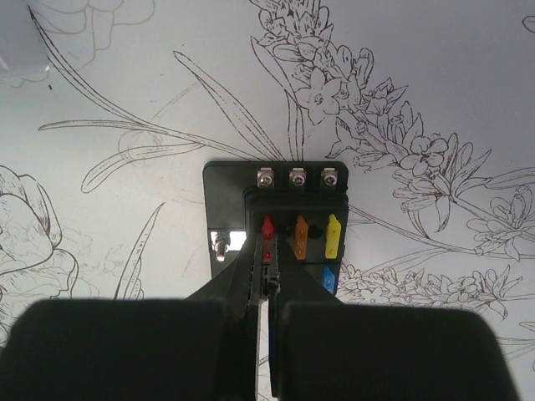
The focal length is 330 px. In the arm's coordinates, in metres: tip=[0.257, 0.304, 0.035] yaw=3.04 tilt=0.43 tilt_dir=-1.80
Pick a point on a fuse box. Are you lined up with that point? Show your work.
Fuse box: pixel (288, 196)
Spot straight below the gripper: (257, 229)
Error right in the picture ≈ 0.016 m
Error up in the picture ≈ 0.014 m
Picture right, in the arm's axes = (cos(yaw), sin(yaw)) = (cos(3.04), sin(3.04)) = (-0.995, 0.101)
Picture up, in the arm's axes = (-sin(yaw), cos(yaw)) = (-0.101, -0.995)
Move = error right × picture right + error up × picture up = 0.016 × (-0.995, 0.101) + 0.014 × (-0.101, -0.995) = (-0.017, -0.012) m
New position = tip + move = (0.257, 0.304) + (-0.017, -0.012) = (0.240, 0.292) m
Length of the move = √((-0.017)² + (-0.012)²) = 0.021 m
Lined up (within 0.02 m)? 0.021 ≥ 0.02, so no
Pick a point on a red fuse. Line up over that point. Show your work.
Red fuse: pixel (267, 227)
Spot straight below the gripper: (257, 229)
Error right in the picture ≈ 0.005 m
Error up in the picture ≈ 0.003 m
Picture right, in the arm's axes = (cos(yaw), sin(yaw)) = (cos(3.04), sin(3.04)) = (-0.995, 0.101)
Picture up, in the arm's axes = (-sin(yaw), cos(yaw)) = (-0.101, -0.995)
Move = error right × picture right + error up × picture up = 0.005 × (-0.995, 0.101) + 0.003 × (-0.101, -0.995) = (-0.005, -0.002) m
New position = tip + move = (0.257, 0.304) + (-0.005, -0.002) = (0.252, 0.302) m
Length of the move = √((-0.005)² + (-0.002)²) = 0.005 m
Lined up to begin with (within 0.02 m)? 0.005 < 0.02, so yes
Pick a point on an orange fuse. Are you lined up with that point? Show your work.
Orange fuse: pixel (301, 236)
Spot straight below the gripper: (257, 229)
Error right in the picture ≈ 0.020 m
Error up in the picture ≈ -0.001 m
Picture right, in the arm's axes = (cos(yaw), sin(yaw)) = (cos(3.04), sin(3.04)) = (-0.995, 0.101)
Picture up, in the arm's axes = (-sin(yaw), cos(yaw)) = (-0.101, -0.995)
Move = error right × picture right + error up × picture up = 0.020 × (-0.995, 0.101) + (-0.001) × (-0.101, -0.995) = (-0.020, 0.003) m
New position = tip + move = (0.257, 0.304) + (-0.020, 0.003) = (0.237, 0.307) m
Length of the move = √((-0.020)² + 0.003²) = 0.02022 m
Lined up (within 0.02 m)? 0.02022 ≥ 0.02, so no
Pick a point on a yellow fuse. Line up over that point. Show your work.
Yellow fuse: pixel (332, 236)
Spot straight below the gripper: (257, 229)
Error right in the picture ≈ 0.035 m
Error up in the picture ≈ -0.002 m
Picture right, in the arm's axes = (cos(yaw), sin(yaw)) = (cos(3.04), sin(3.04)) = (-0.995, 0.101)
Picture up, in the arm's axes = (-sin(yaw), cos(yaw)) = (-0.101, -0.995)
Move = error right × picture right + error up × picture up = 0.035 × (-0.995, 0.101) + (-0.002) × (-0.101, -0.995) = (-0.035, 0.006) m
New position = tip + move = (0.257, 0.304) + (-0.035, 0.006) = (0.222, 0.310) m
Length of the move = √((-0.035)² + 0.006²) = 0.036 m
Lined up to begin with (within 0.02 m)? 0.036 ≥ 0.02, so no
